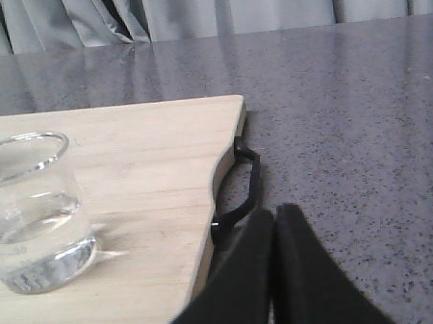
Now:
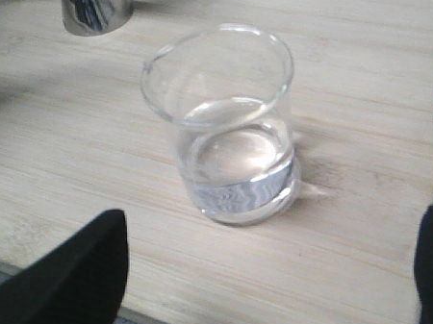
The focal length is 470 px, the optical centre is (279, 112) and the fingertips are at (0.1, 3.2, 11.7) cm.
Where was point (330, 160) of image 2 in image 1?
[127, 233]
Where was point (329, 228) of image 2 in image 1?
[122, 272]
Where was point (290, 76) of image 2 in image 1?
[61, 150]
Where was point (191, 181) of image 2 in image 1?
[0, 262]
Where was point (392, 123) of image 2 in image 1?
[176, 200]
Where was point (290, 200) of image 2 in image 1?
[91, 264]
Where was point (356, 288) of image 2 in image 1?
[140, 301]
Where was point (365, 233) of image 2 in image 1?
[150, 267]
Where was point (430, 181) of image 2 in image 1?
[203, 225]
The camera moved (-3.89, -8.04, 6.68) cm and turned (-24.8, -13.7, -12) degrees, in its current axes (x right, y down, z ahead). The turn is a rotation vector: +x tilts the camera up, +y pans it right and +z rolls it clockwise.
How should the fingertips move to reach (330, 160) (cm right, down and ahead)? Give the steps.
Same point in image 1: (127, 233)
Lens distortion: small
With the camera's turn undone = (127, 233) rotated by (24.8, 13.7, 12) degrees = (246, 5)
Disparity in y = 5 - 160 = -155 px
Pixels from centre = 5 - 112 = -107 px
Depth = (focal length · move down - pixels from centre · move ahead) / disparity = (470 · (-8.04) - (-107) · 6.68) / (-155) = (-3778.8 - (-714.76)) / (-155) = -3064.04 / (-155) = 19.8 cm
Right of the camera = (x - centre x) · depth / focal length = (330 - 279) · 19.8 / 470 = 2.1 cm
Down from the camera = (y - centre y) · depth / focal length = (160 - 112) · 19.8 / 470 = 2.0 cm
From the fingertips = (right, down, depth) - fingertips = (2.1, 2.0, 19.8) - (0.1, 3.2, 11.7) = (2.0, -1.2, 8.1) cm
Between the fingers? no
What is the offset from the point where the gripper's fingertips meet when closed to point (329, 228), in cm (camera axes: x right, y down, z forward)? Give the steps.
Same point in image 1: (122, 272)
Lens distortion: small
With the camera's turn undone = (122, 272) rotated by (24.8, 13.7, 12) degrees = (238, 39)
Disparity in y = 39 - 228 = -189 px
Pixels from centre = 39 - 112 = -73 px
Depth = (focal length · move down - pixels from centre · move ahead) / disparity = (470 · (-8.04) - (-73) · 6.68) / (-189) = (-3778.8 - (-487.64)) / (-189) = -3291.16 / (-189) = 17.4 cm
Right of the camera = (x - centre x) · depth / focal length = (329 - 279) · 17.4 / 470 = 1.9 cm
Down from the camera = (y - centre y) · depth / focal length = (228 - 112) · 17.4 / 470 = 4.3 cm
From the fingertips = (right, down, depth) - fingertips = (1.9, 4.3, 17.4) - (0.1, 3.2, 11.7) = (1.8, 1.1, 5.7) cm
Between the fingers? no
